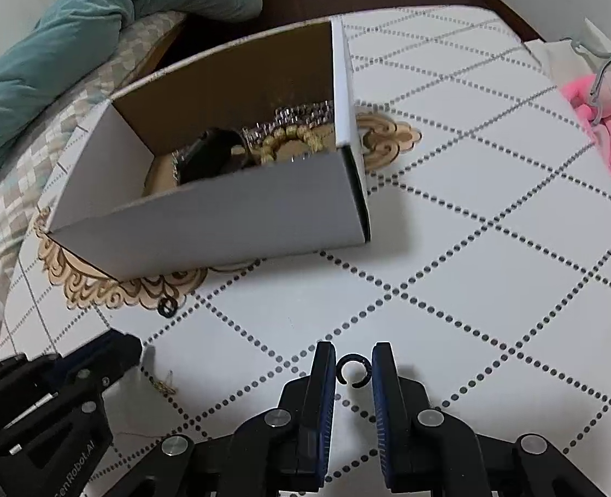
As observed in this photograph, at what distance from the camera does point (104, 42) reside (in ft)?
1.526

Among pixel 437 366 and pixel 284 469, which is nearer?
pixel 284 469

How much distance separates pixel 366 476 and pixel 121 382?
155 millimetres

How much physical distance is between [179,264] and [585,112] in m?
0.682

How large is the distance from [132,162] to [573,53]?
0.872m

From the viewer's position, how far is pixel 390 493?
11.4 cm

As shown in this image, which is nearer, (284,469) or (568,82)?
(284,469)

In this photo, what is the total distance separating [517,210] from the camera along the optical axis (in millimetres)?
156

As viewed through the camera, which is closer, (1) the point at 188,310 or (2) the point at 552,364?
(2) the point at 552,364

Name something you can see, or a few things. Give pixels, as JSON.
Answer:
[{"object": "black open ring", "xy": [354, 369]}]

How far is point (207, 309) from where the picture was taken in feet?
0.596

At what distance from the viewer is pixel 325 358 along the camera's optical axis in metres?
0.100

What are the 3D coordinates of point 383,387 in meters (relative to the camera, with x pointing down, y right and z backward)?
(0.038, 0.021, -0.084)

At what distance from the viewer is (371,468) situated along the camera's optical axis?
12.2 centimetres

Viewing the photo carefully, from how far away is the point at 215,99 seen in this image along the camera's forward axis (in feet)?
0.721

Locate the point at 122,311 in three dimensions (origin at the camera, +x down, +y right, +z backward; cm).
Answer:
(4.0, -12.5, -20.1)

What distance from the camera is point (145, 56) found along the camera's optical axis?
579 mm

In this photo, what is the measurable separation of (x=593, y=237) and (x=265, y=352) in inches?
7.36
